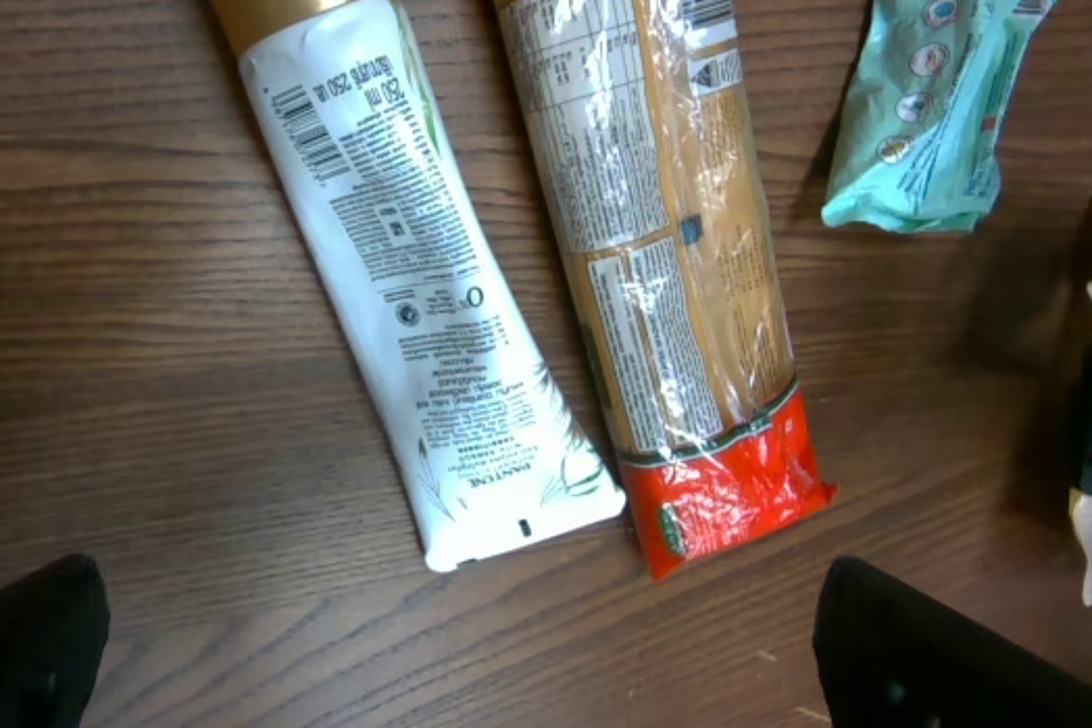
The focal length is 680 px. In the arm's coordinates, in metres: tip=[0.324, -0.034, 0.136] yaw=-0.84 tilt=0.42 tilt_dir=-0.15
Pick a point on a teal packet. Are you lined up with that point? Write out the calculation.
Teal packet: pixel (913, 184)
Going straight down, the gripper lands at: (306, 374)
Error right in the image ≈ 0.237 m
Error up in the image ≈ 0.068 m
Image right, in the arm's axes = (cos(yaw), sin(yaw)) = (cos(-0.84), sin(-0.84)) = (0.667, -0.745)
Image up, in the arm's axes = (-sin(yaw), cos(yaw)) = (0.745, 0.667)
Move = error right * image right + error up * image up = 0.237 * (0.667, -0.745) + 0.068 * (0.745, 0.667) = (0.209, -0.131) m
Goal = tip + move = (0.324, -0.034) + (0.209, -0.131) = (0.533, -0.165) m
Length of the move = sqrt(0.209^2 + (-0.131)^2) = 0.247 m
Lined up (within 0.02 m)? 0.247 >= 0.02, so no
